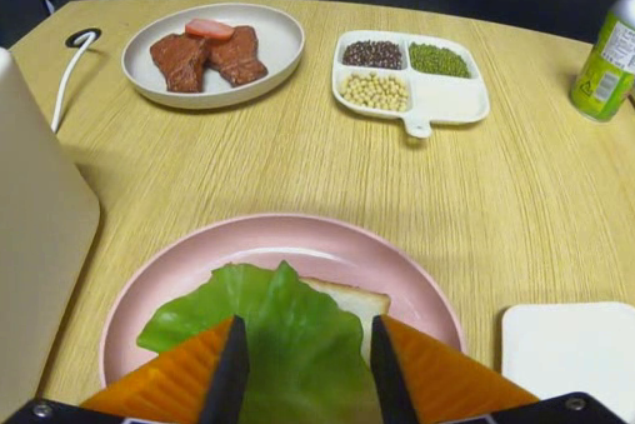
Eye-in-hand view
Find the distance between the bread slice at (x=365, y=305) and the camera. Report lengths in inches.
around 8.7 inches
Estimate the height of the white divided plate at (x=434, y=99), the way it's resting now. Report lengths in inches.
around 0.8 inches
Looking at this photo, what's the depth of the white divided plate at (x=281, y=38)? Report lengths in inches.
around 18.1 inches
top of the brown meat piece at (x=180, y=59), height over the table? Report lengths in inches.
around 1.3 inches
